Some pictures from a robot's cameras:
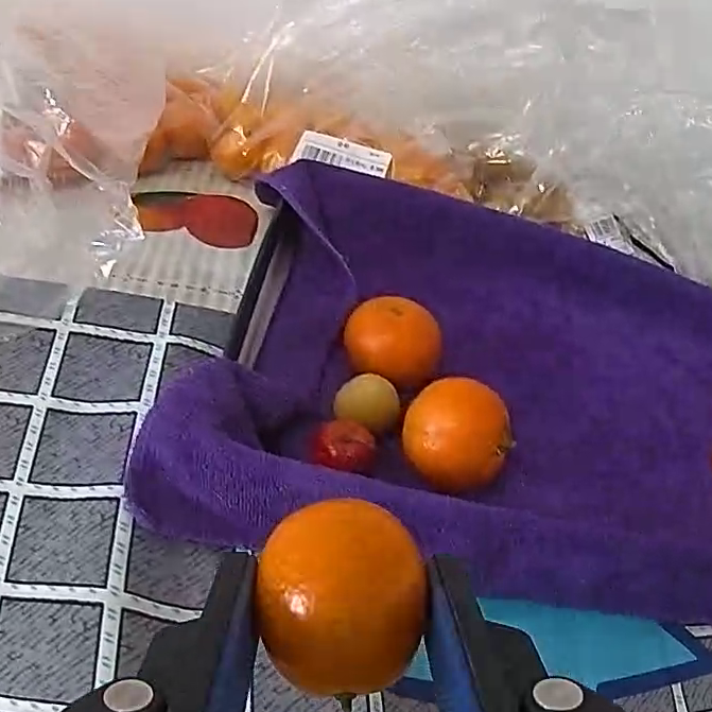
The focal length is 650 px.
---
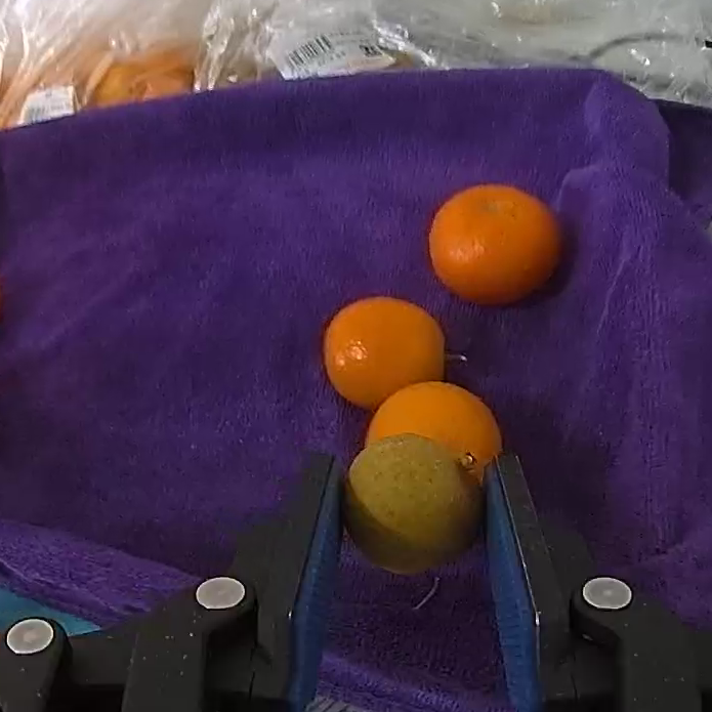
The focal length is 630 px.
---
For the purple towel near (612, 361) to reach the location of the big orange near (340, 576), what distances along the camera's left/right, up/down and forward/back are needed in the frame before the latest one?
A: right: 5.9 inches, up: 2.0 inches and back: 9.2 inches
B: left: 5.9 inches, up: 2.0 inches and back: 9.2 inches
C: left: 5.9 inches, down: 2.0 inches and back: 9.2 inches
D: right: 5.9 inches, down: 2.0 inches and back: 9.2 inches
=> C
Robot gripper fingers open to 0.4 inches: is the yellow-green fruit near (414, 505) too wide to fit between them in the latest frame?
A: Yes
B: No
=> A
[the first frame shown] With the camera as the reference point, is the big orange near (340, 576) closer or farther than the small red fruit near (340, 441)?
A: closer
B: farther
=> A
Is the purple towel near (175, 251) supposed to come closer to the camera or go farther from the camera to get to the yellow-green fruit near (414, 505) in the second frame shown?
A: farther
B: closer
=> B
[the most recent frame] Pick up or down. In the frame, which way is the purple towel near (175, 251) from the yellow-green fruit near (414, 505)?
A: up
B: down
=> A
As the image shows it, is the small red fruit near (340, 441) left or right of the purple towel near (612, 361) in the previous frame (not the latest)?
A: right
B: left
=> B
